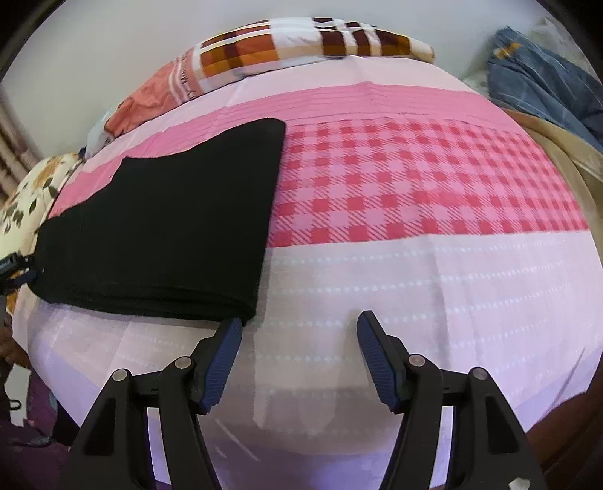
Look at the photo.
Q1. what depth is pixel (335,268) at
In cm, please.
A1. Close to 14 cm.

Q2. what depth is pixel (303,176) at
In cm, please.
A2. Close to 19 cm.

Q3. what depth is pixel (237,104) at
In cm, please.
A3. Close to 32 cm.

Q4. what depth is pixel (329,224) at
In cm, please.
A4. Close to 16 cm.

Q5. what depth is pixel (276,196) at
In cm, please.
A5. Close to 18 cm.

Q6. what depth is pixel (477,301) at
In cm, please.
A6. Close to 11 cm.

